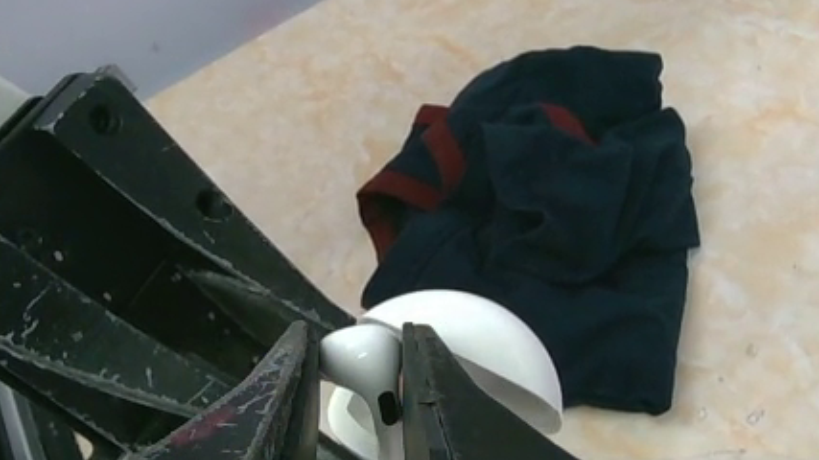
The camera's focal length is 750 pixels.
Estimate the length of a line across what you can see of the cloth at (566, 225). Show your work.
Real size ≈ 21.0 cm
Edges: (358, 204), (696, 238)
Apparent size = √((696 - 358)² + (238 - 204)²) = 340 px
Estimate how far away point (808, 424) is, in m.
0.369
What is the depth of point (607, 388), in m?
0.379
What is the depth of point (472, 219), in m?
0.450
